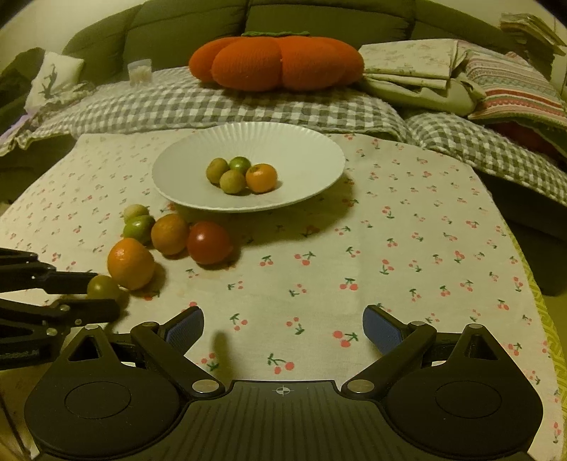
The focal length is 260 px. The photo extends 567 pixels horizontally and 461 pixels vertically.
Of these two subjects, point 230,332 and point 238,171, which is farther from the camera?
point 238,171

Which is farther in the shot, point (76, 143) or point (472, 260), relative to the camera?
point (76, 143)

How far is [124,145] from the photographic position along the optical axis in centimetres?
40.4

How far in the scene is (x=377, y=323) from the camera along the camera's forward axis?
0.374ft

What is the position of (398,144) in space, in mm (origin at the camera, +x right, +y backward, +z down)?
(174, -357, -155)

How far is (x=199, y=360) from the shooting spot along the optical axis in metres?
0.153

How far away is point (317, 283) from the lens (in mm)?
200

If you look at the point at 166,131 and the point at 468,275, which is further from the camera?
the point at 166,131

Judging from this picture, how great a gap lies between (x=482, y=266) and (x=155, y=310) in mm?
300

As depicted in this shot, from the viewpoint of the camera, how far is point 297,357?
15.8cm

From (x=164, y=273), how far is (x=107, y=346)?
145mm

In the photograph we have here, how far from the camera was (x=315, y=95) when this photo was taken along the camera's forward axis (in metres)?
0.425

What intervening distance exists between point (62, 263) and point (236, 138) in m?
0.268

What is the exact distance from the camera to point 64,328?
0.380ft

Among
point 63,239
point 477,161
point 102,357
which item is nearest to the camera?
point 102,357

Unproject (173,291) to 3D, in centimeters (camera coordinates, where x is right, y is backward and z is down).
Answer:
(-8.7, -19.2, 3.6)

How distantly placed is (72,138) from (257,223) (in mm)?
602

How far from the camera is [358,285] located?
0.199 m

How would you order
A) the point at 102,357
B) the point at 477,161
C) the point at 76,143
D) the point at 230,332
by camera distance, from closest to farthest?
the point at 102,357, the point at 230,332, the point at 477,161, the point at 76,143

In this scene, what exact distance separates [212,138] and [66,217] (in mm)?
229

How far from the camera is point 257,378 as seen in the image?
14.6 cm

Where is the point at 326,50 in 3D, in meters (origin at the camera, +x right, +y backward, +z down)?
(0.074, -0.366, -0.339)

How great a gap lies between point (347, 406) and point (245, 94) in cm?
49.3
